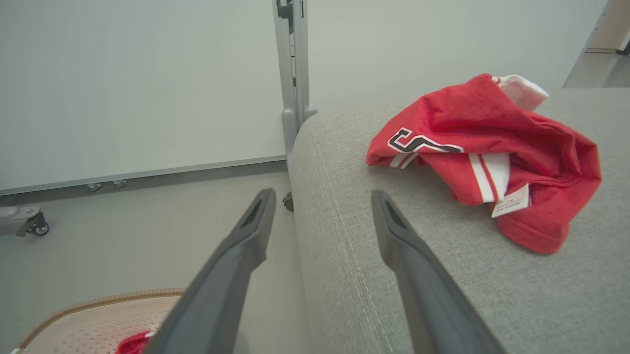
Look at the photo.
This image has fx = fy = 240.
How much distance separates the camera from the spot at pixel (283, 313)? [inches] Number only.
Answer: 19.2
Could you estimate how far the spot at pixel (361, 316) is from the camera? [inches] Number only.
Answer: 7.7
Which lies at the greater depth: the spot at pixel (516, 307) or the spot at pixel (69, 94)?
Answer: spot at pixel (69, 94)
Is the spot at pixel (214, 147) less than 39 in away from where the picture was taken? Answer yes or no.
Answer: yes
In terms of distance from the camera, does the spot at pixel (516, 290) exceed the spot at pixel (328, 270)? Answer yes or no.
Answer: no
